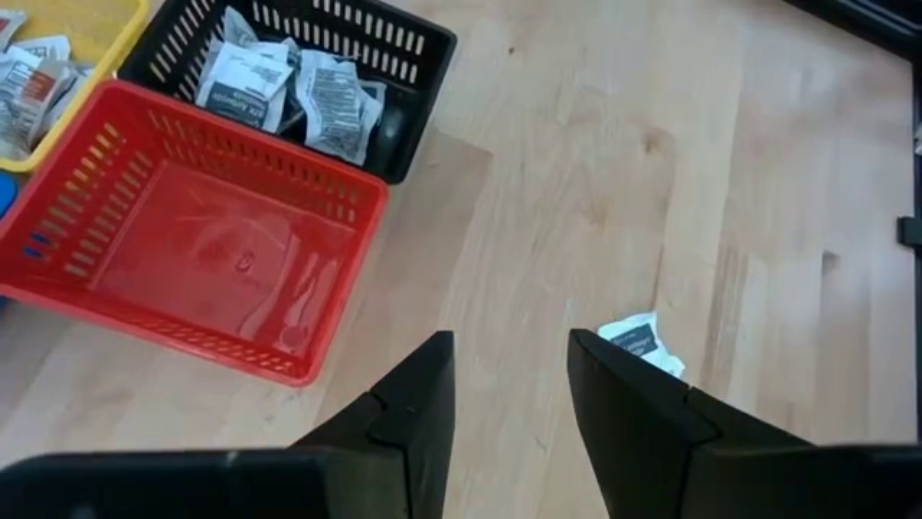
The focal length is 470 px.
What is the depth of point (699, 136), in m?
0.379
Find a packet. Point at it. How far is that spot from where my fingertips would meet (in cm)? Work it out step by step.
Where the fingertips would meet: at (507, 345), depth ≈ 11.0 cm
Packet: at (241, 92), depth ≈ 27.0 cm
Ahead = object depth − fingertip depth = 27.0 − 11.0 = 16.0 cm
Right of the fingertips ≈ -14.0 cm
Down from the fingertips ≈ -11.9 cm
Distance = √(ahead² + right² + down²) = √(16.0² + (-14.0)² + (-11.9)²) = 24.4 cm
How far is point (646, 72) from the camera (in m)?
0.385
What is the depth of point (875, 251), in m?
0.387
